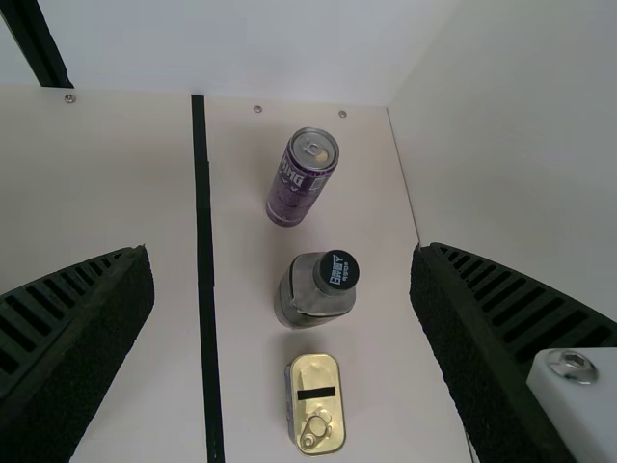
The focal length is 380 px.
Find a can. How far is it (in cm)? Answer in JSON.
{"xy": [309, 161], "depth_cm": 39.4}
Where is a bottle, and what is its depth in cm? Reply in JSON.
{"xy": [315, 293], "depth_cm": 35.6}
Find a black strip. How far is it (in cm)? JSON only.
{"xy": [24, 18], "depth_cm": 41.9}
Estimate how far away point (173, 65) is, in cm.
50.8
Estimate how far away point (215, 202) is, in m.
0.510
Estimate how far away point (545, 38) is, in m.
0.368
